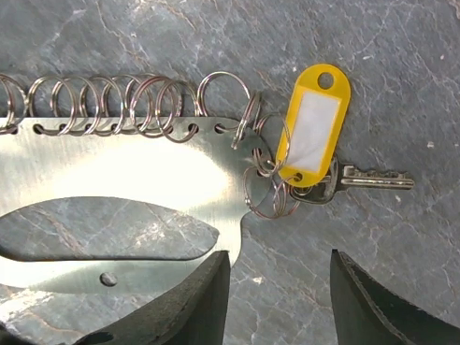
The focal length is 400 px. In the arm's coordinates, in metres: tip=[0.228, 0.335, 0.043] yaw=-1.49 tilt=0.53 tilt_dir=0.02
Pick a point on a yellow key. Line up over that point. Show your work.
Yellow key: at (315, 128)
Where the gripper would land: (277, 227)
Offset right in the image ≈ 0.017 m
Offset up in the image ≈ 0.045 m
Image right, in the arm's axes = (cos(yaw), sin(yaw)) = (cos(-1.49), sin(-1.49)) = (0.081, -0.997)
Image up, in the arm's axes = (-sin(yaw), cos(yaw)) = (0.997, 0.081)
Move = offset right × image right + offset up × image up = 0.017 × (0.081, -0.997) + 0.045 × (0.997, 0.081) = (0.046, -0.013) m
New position = tip + move = (0.228, 0.335) + (0.046, -0.013) = (0.274, 0.322) m
Distance to move = √(0.046² + (-0.013)²) = 0.048 m
Lined up before the move (within 0.02 m)? 0.048 ≥ 0.02, so no
